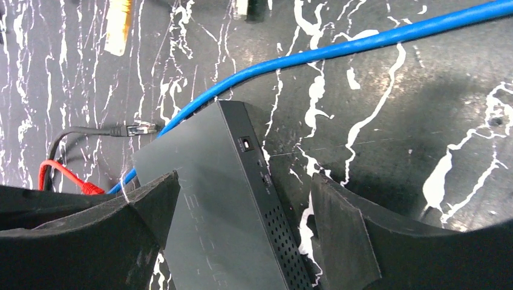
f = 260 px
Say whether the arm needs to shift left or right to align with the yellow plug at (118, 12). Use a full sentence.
To center on the yellow plug at (118, 12), the arm must translate left.
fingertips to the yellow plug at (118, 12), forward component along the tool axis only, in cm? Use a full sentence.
Looking down the gripper's axis, the fingertips are behind the yellow plug at (118, 12) by 10.7 centimeters.
